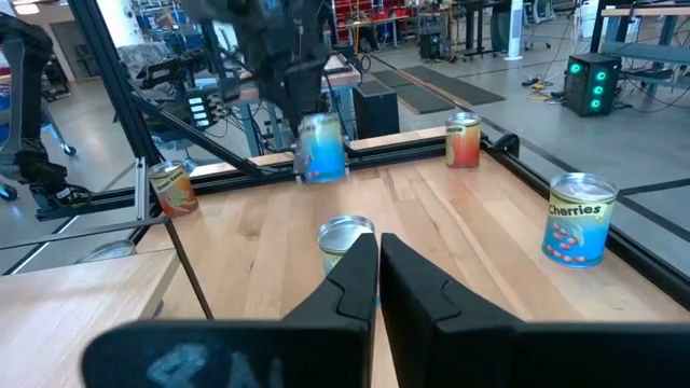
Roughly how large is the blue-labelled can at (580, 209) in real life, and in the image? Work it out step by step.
True size: about 11.6 cm
Opposite edges: (573, 266), (585, 173)
Size in pixels = sqrt((585 - 573)^2 + (266 - 173)^2) = 94 px
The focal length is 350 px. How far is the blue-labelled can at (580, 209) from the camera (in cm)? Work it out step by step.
Distance = focal length * true size / size in pixels = 350 * 11.6 / 94 = 43.2 cm
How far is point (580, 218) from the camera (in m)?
0.41
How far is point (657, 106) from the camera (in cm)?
310.2
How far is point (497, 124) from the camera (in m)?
3.23
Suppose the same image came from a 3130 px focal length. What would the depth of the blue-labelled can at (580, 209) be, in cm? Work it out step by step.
Distance = focal length * true size / size in pixels = 3130 * 11.6 / 94 = 386.3 cm
